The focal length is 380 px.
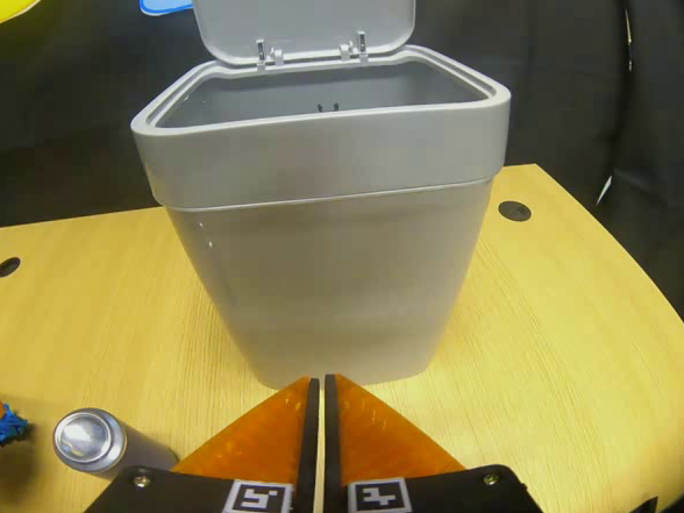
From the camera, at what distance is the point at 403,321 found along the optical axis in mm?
267

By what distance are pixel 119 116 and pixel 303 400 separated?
564mm

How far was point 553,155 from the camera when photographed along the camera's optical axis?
674mm

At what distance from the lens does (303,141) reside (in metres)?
0.148

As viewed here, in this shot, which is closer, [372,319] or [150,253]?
[372,319]

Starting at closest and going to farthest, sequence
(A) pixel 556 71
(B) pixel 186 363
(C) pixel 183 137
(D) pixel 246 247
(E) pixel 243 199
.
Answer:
1. (C) pixel 183 137
2. (E) pixel 243 199
3. (D) pixel 246 247
4. (B) pixel 186 363
5. (A) pixel 556 71

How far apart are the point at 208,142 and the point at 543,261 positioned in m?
0.472

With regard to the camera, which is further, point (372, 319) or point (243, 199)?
point (372, 319)

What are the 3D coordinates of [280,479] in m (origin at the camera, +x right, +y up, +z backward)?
(-0.015, -0.068, -0.081)

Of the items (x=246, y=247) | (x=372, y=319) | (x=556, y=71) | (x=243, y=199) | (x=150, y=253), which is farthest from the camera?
(x=556, y=71)

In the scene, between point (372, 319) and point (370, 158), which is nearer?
point (370, 158)

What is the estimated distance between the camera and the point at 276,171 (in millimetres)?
157

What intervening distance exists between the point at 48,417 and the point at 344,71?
508 mm

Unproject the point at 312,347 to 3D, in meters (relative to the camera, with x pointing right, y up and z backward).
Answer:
(-0.022, -0.079, -0.277)

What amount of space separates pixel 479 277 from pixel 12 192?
816 millimetres

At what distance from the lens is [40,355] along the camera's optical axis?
0.335m

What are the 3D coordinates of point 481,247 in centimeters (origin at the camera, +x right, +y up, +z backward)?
(19.2, 1.2, -49.0)

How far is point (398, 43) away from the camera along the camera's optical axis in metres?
0.278

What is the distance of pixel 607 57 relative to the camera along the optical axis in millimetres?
513

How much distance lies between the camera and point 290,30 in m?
0.263

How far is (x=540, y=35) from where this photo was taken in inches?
19.67

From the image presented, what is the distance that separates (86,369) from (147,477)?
1.205 ft

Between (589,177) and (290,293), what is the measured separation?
81.6 centimetres
